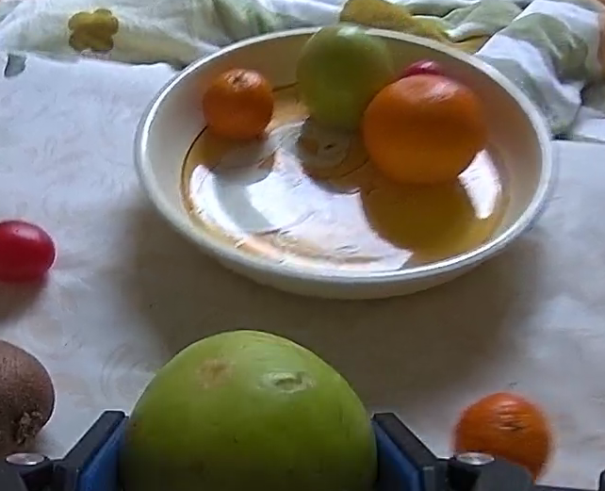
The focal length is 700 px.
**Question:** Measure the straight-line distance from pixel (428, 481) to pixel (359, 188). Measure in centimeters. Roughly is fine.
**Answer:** 24 cm

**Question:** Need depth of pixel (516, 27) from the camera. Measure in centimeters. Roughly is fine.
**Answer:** 71 cm

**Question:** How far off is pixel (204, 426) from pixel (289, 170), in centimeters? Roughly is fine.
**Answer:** 25 cm

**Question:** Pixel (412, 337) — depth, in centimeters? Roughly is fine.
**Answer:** 28 cm

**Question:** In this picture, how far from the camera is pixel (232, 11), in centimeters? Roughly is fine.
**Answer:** 78 cm

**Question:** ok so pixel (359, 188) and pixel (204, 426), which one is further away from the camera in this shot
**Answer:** Pixel (359, 188)

